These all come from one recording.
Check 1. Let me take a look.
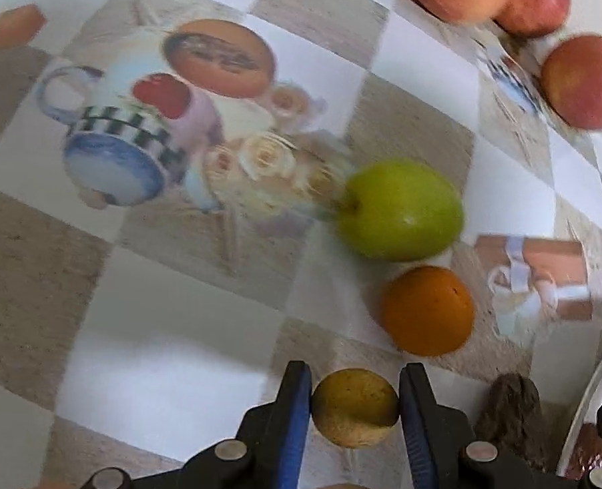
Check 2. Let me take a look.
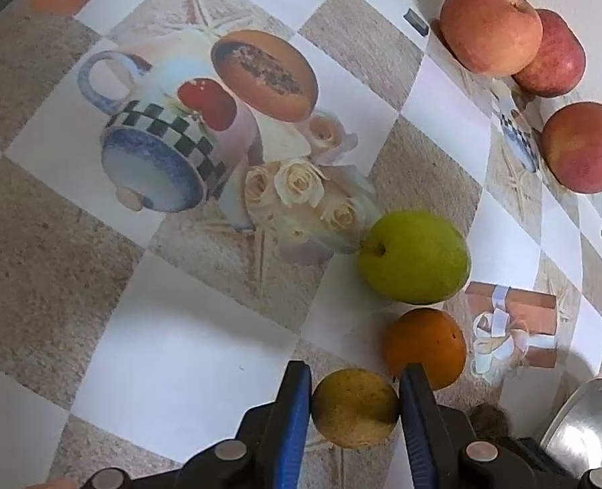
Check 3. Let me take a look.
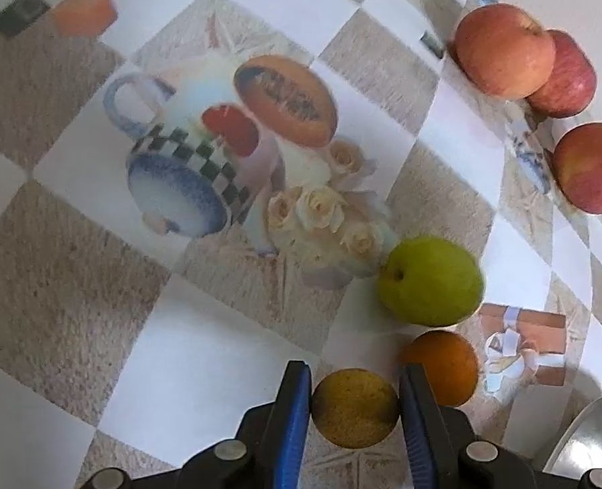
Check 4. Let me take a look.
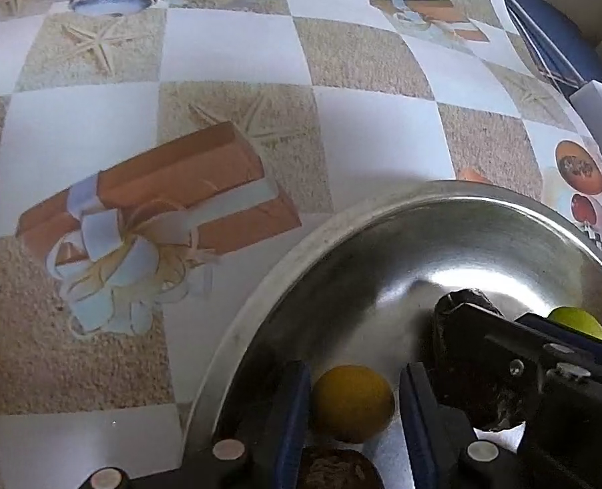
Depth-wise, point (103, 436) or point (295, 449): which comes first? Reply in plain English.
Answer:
Looks like point (295, 449).
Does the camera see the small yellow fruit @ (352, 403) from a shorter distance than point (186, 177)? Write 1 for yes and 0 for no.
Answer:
1
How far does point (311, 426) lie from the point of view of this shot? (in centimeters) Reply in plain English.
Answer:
It's about 12.0cm away.
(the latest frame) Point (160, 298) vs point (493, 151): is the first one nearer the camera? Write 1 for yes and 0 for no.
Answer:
1
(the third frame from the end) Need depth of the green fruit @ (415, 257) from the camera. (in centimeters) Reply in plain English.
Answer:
Depth: 14.9cm.
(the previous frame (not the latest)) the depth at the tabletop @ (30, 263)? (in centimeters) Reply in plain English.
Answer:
Maybe 11.9cm.
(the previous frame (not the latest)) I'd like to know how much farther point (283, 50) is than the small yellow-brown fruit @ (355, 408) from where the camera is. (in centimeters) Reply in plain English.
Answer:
I'd say 7.6cm.
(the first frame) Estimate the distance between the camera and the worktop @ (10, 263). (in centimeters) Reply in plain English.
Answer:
I'd estimate 11.8cm.
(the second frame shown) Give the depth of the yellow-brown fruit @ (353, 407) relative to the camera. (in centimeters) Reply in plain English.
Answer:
I'd estimate 10.7cm.
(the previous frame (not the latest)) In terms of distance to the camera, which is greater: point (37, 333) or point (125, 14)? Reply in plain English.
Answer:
Point (125, 14) is deeper.
